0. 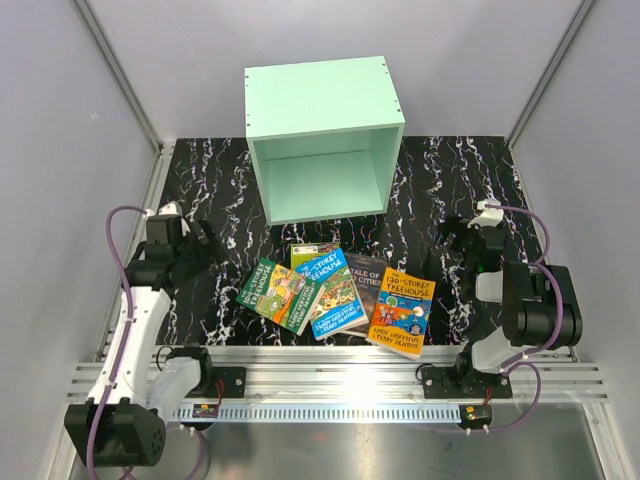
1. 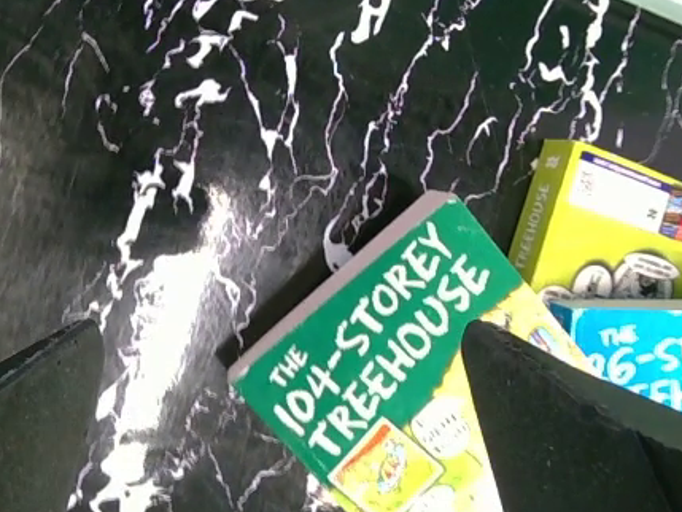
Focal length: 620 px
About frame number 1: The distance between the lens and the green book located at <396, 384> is 28.0 cm.
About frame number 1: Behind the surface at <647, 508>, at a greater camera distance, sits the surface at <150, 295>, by 19.2 cm.
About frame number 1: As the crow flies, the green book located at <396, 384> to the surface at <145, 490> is 12.8 cm.
